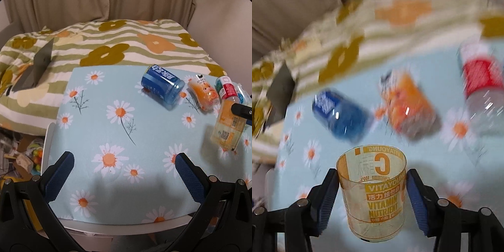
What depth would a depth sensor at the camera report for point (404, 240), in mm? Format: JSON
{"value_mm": 173}

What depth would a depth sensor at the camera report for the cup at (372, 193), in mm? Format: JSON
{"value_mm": 97}

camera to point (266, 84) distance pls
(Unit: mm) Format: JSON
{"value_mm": 934}

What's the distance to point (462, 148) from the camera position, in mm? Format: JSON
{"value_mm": 187}

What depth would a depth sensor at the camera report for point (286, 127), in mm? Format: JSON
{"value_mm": 390}

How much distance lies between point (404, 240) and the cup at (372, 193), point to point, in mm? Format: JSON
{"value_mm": 147}

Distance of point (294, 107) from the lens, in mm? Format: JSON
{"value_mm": 401}

